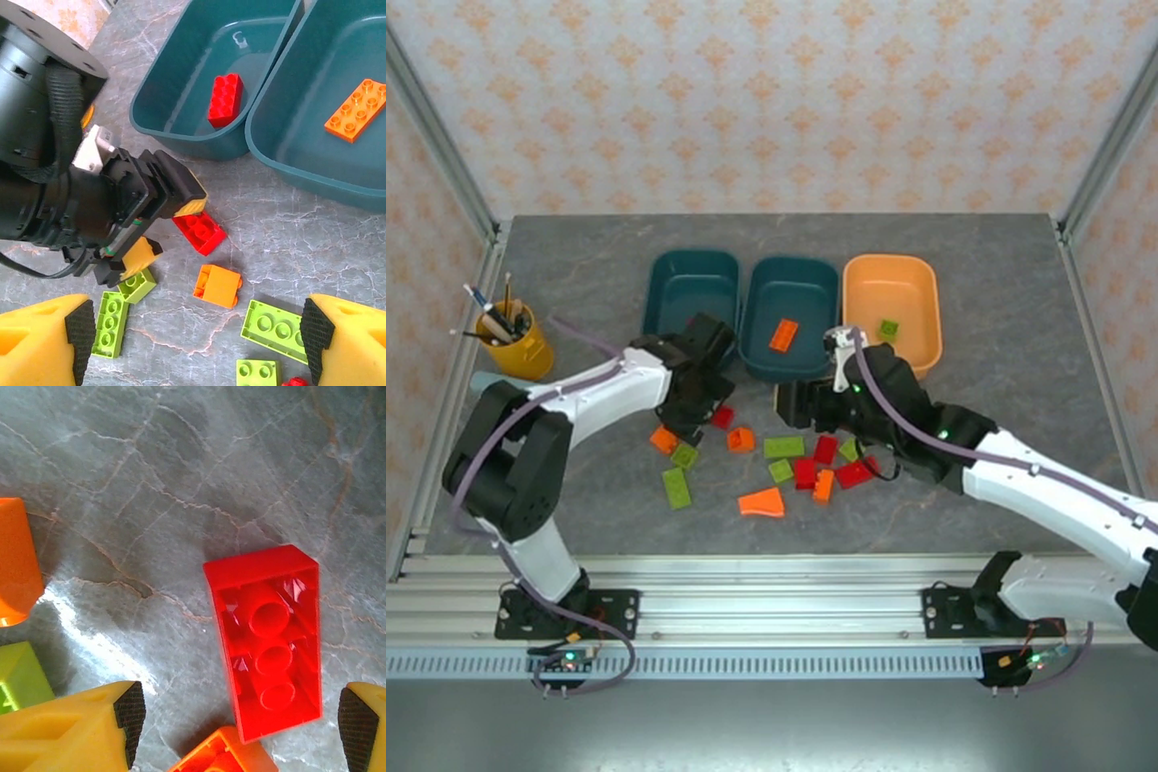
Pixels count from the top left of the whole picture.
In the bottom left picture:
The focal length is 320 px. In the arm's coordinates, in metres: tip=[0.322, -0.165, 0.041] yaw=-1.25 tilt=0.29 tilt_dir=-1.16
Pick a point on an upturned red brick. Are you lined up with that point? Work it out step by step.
Upturned red brick: pixel (265, 643)
Where the gripper would land: (231, 671)
Gap right in the picture ≈ 0.011 m
Gap up in the picture ≈ 0.010 m
Picture right, in the arm's axes = (cos(yaw), sin(yaw)) = (cos(-1.25), sin(-1.25)) = (0.315, -0.949)
Picture up, in the arm's axes = (-sin(yaw), cos(yaw)) = (0.949, 0.315)
Move = gap right * picture right + gap up * picture up = 0.011 * (0.315, -0.949) + 0.010 * (0.949, 0.315) = (0.013, -0.007) m
Goal = tip + move = (0.322, -0.165) + (0.013, -0.007) = (0.335, -0.172) m
Length of the move = sqrt(0.013^2 + (-0.007)^2) = 0.015 m
Lined up (within 0.02 m)? 0.015 < 0.02, so yes
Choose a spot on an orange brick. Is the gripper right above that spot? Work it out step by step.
Orange brick: pixel (221, 754)
Where the gripper would land: (231, 671)
Gap right in the picture ≈ -0.004 m
Gap up in the picture ≈ -0.047 m
Picture right, in the arm's axes = (cos(yaw), sin(yaw)) = (cos(-1.25), sin(-1.25)) = (0.315, -0.949)
Picture up, in the arm's axes = (-sin(yaw), cos(yaw)) = (0.949, 0.315)
Move = gap right * picture right + gap up * picture up = -0.004 * (0.315, -0.949) + (-0.047) * (0.949, 0.315) = (-0.046, -0.011) m
Goal = tip + move = (0.322, -0.165) + (-0.046, -0.011) = (0.276, -0.176) m
Length of the move = sqrt((-0.046)^2 + (-0.011)^2) = 0.047 m
Lined up (within 0.02 m)? 0.047 >= 0.02, so no
